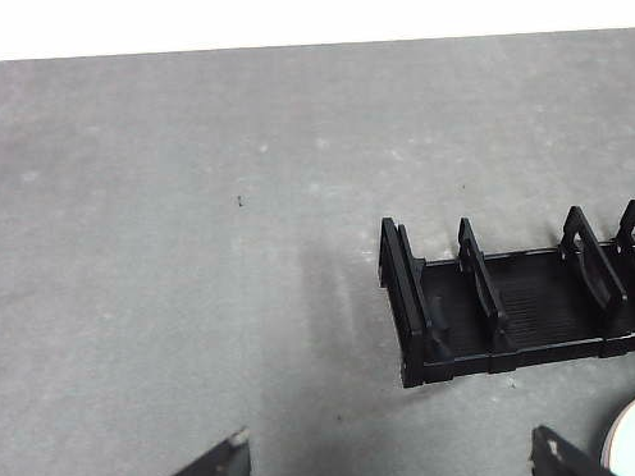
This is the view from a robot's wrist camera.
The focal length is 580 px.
To bring the tool in line with the rack at column 589, row 301, nudge it right.
Moving straight along its axis, the tool tip reaches the level of the rack at column 589, row 301 after 37.0 centimetres.
